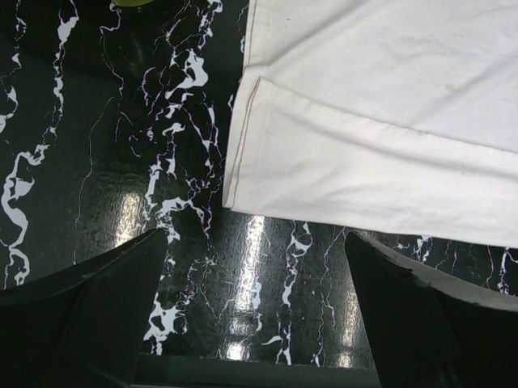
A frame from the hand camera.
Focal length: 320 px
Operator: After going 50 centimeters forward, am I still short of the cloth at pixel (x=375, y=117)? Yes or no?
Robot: No.
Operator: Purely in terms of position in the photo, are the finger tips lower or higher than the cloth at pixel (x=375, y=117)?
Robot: Lower.
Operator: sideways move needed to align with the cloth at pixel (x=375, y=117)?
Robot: 13.4 centimeters to the right.
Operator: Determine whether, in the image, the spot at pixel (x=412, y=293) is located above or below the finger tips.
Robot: Below.
